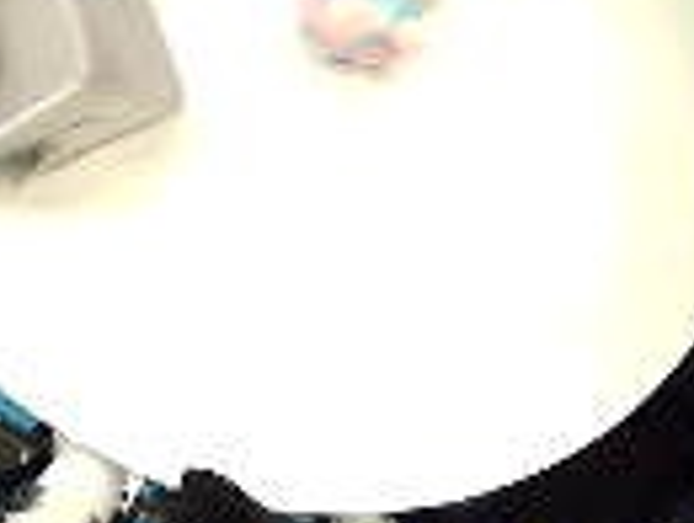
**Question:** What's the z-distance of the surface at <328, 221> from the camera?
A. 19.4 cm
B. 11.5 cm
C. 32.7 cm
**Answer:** C. 32.7 cm

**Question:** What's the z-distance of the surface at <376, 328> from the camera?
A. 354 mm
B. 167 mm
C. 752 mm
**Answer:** A. 354 mm

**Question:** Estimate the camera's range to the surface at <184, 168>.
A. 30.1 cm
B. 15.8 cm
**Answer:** A. 30.1 cm

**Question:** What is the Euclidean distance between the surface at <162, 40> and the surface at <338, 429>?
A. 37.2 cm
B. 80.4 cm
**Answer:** A. 37.2 cm

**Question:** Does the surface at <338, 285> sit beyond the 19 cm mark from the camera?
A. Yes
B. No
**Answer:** A. Yes

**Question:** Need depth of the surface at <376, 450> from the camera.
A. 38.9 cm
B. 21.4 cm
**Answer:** A. 38.9 cm

